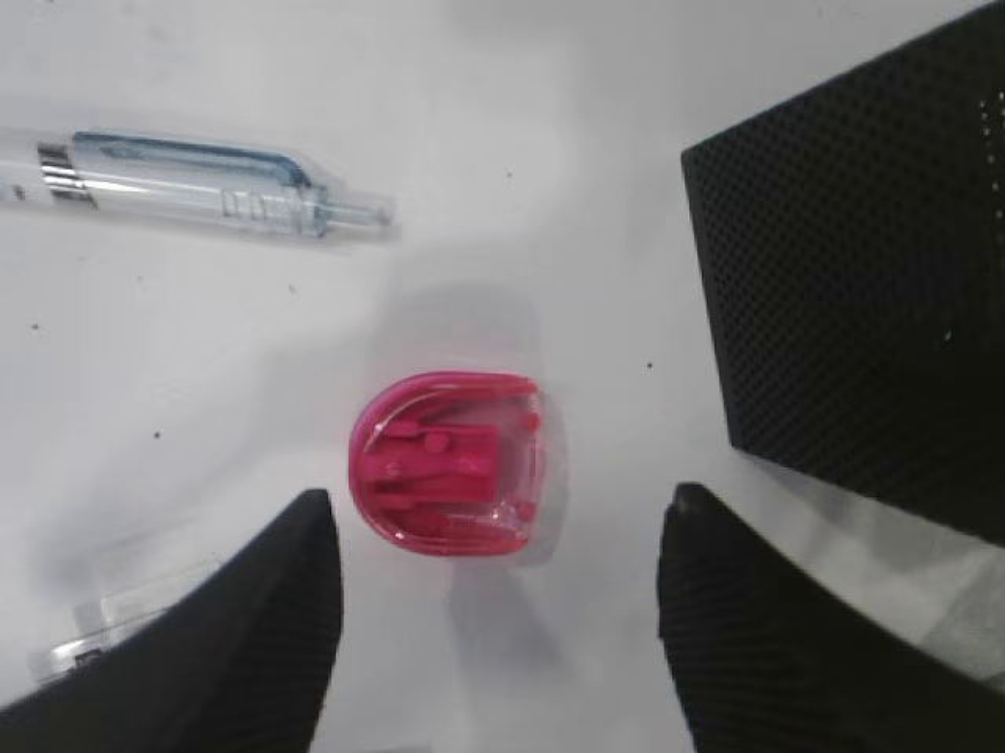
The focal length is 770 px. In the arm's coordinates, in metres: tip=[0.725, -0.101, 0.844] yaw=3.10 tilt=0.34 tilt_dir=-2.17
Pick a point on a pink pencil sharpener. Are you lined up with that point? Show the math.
Pink pencil sharpener: pixel (448, 446)
Spot straight below the gripper: (460, 445)
Gap right in the picture ≈ -0.003 m
Gap up in the picture ≈ 0.000 m
Picture right, in the arm's axes = (cos(yaw), sin(yaw)) = (cos(3.10), sin(3.10)) = (-0.999, 0.042)
Picture up, in the arm's axes = (-sin(yaw), cos(yaw)) = (-0.042, -0.999)
Move = gap right * picture right + gap up * picture up = -0.003 * (-0.999, 0.042) + 0.000 * (-0.042, -0.999) = (0.003, 0.000) m
New position = tip + move = (0.725, -0.101) + (0.003, 0.000) = (0.728, -0.101) m
Length of the move = sqrt(0.003^2 + 0.000^2) = 0.003 m
Lined up (within 0.02 m)? 0.003 < 0.02, so yes
